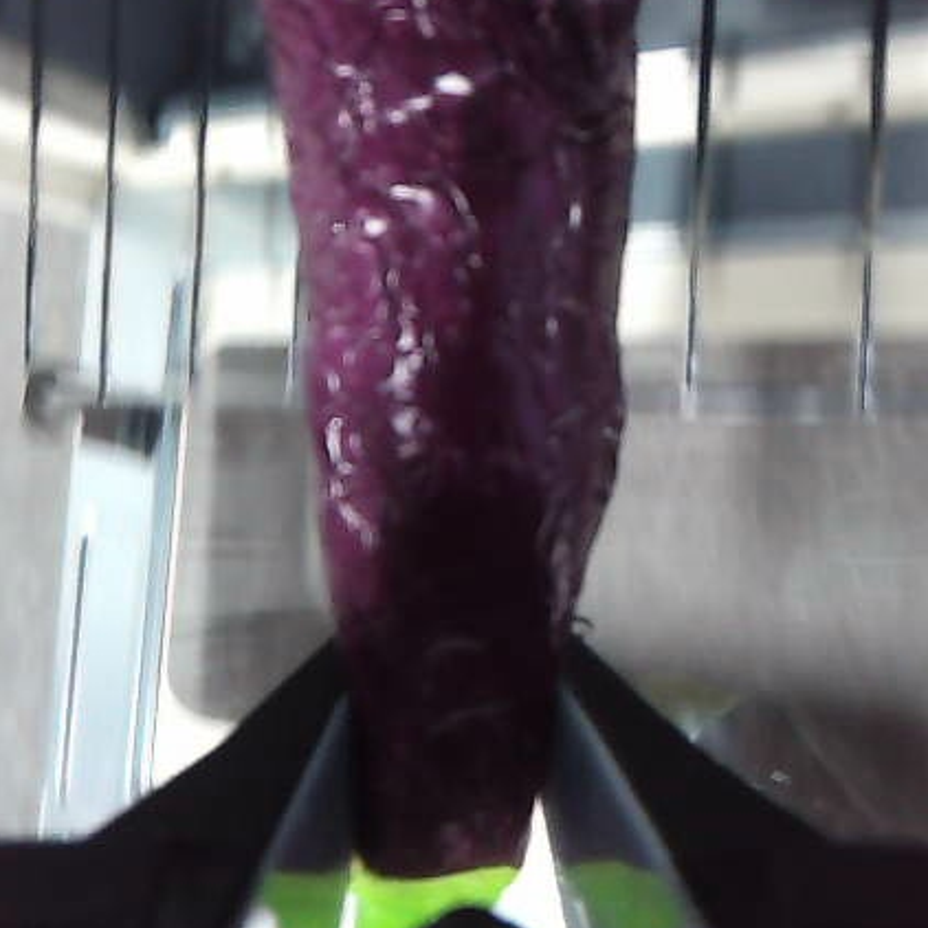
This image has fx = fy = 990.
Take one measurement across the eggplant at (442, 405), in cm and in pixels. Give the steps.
Physical size: about 3.1 cm
Opposite edges: (306, 405), (623, 405)
Size in pixels = 623 - 306 = 317 px
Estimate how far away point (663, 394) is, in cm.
22.2
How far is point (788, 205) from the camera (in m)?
0.190
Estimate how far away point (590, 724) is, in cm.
10.2
